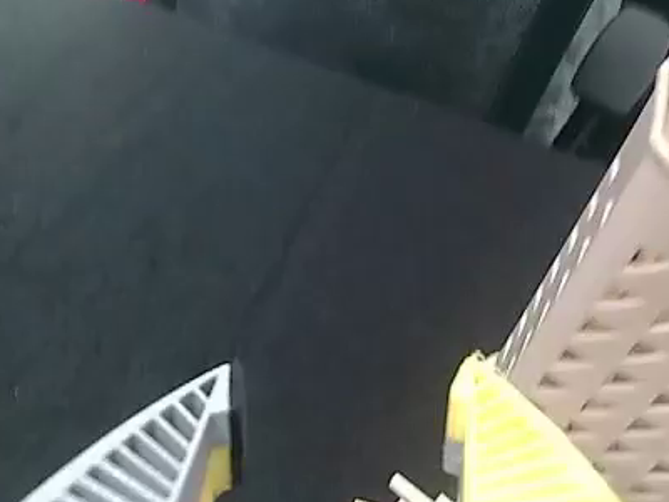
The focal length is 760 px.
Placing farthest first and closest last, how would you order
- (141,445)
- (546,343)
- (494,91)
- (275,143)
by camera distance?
(494,91) > (275,143) > (546,343) > (141,445)

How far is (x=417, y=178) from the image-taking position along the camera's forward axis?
1.416 feet

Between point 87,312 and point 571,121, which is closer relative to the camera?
point 87,312

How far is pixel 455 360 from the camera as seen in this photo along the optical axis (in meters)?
0.342

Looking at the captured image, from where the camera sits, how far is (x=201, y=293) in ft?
1.087

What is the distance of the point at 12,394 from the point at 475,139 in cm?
31.0

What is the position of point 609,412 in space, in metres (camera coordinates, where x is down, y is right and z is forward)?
(0.053, 0.090, 0.259)

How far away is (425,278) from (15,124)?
22.0cm

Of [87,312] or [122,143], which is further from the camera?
[122,143]

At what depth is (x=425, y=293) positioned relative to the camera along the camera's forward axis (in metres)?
0.366

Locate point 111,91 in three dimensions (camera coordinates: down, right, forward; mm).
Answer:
(-89, -125, 417)

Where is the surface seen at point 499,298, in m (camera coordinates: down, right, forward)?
(0.023, 0.080, 0.377)

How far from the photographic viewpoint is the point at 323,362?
32.2 centimetres

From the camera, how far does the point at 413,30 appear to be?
0.669 metres

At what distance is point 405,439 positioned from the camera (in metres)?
0.307

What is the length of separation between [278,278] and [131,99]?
14.7cm

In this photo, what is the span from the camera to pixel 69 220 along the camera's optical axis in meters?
0.341

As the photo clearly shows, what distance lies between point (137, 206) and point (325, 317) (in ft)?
0.344

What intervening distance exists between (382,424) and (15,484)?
13.9 cm

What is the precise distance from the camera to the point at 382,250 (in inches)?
14.97

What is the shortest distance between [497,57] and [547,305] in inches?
17.60

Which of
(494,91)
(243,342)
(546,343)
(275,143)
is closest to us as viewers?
(546,343)

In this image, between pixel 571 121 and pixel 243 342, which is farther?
pixel 571 121
